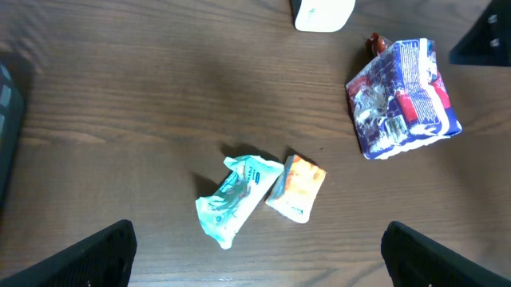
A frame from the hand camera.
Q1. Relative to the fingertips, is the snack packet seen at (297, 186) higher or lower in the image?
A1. higher

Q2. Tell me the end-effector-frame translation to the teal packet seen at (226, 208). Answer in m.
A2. 0.036 m left, 0.124 m down, 0.162 m forward

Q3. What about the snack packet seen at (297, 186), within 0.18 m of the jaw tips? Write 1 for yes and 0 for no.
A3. 0

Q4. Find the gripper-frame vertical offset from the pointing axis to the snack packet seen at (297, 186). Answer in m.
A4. 0.118 m down

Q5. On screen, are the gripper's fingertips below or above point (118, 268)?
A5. above

